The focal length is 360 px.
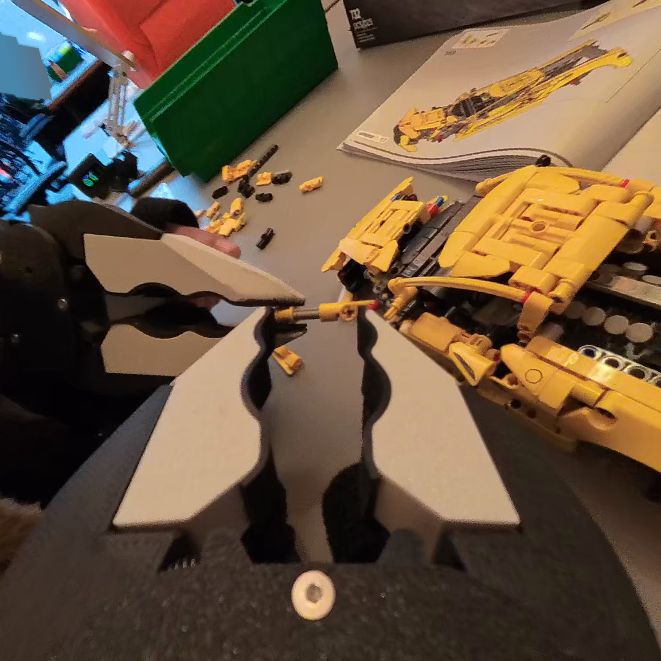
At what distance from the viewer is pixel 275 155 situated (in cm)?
48.6

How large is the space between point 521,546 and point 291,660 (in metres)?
0.04

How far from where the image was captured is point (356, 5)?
0.49 m

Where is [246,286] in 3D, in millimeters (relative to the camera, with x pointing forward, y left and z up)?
(146, 35, 18)

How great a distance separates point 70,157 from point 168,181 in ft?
2.94

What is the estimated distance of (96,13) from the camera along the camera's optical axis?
808 millimetres

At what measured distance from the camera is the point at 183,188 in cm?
57.1

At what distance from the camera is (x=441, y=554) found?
63mm

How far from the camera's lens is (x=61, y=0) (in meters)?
0.92

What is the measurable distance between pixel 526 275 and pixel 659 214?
0.07 meters

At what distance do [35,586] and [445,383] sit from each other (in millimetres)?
90

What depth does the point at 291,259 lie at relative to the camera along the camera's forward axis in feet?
1.13

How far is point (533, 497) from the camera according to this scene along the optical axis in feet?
0.22

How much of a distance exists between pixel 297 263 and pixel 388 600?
12.11 inches

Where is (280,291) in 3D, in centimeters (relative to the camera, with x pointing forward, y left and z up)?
(14.7, 2.1, 1.6)

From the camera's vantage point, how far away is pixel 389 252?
0.23 meters

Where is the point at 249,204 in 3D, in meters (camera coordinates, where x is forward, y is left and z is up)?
(0.445, 0.100, 0.155)

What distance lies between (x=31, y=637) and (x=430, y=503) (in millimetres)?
63
